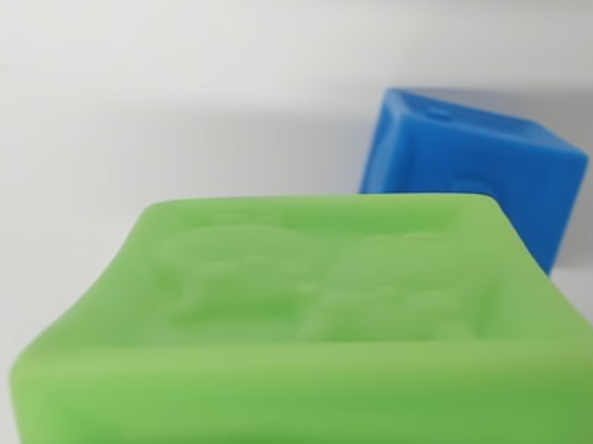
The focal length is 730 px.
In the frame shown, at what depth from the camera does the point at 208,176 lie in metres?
0.255

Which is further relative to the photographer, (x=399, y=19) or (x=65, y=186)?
(x=65, y=186)

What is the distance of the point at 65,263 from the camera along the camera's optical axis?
0.880ft

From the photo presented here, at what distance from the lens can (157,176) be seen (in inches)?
10.09

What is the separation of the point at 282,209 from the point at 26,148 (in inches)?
7.03

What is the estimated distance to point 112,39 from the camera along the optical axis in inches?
9.58

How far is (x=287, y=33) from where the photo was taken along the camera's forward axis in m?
0.239

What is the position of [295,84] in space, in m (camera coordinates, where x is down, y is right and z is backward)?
(-0.046, 0.000, -0.244)

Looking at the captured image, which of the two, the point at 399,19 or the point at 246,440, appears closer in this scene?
the point at 246,440

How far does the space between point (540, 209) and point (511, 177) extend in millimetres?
12

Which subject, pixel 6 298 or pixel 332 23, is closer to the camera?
pixel 332 23

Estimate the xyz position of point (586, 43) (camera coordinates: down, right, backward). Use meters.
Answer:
(-0.058, 0.095, -0.234)

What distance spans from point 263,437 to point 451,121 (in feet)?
0.496

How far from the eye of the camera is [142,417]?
72 millimetres

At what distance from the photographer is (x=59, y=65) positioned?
24.7 cm

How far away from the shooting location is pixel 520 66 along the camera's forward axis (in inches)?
9.35

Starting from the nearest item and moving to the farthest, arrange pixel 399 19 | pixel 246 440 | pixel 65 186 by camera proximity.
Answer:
pixel 246 440 → pixel 399 19 → pixel 65 186

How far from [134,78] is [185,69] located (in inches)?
0.69

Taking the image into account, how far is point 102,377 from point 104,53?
19.3 cm

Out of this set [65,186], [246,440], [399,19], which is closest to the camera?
[246,440]

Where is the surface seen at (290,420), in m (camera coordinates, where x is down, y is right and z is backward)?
(0.019, -0.001, -0.072)

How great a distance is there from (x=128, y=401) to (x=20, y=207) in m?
0.209

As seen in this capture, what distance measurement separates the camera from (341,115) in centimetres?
24.6
